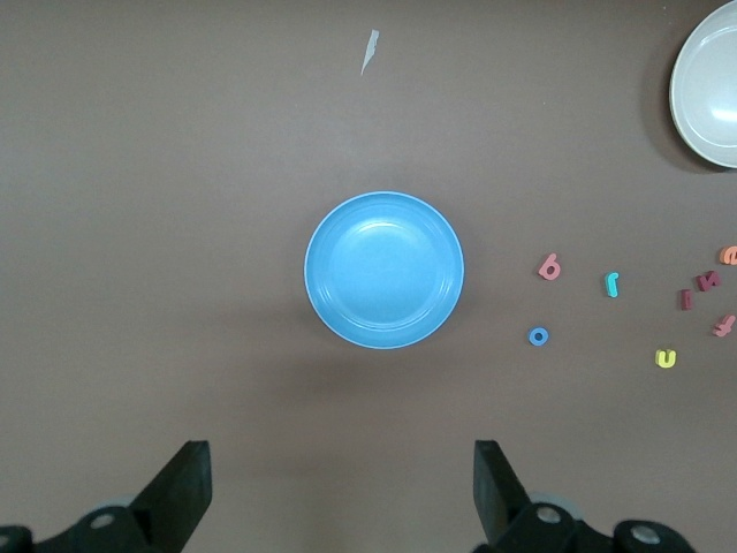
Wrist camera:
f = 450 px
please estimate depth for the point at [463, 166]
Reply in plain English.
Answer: Around 561 mm.
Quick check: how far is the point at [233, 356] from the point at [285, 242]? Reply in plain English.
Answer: Best guess: 167 mm.
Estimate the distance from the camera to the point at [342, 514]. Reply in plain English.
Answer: The depth is 628 mm.
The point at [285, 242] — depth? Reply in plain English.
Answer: Maybe 568 mm.
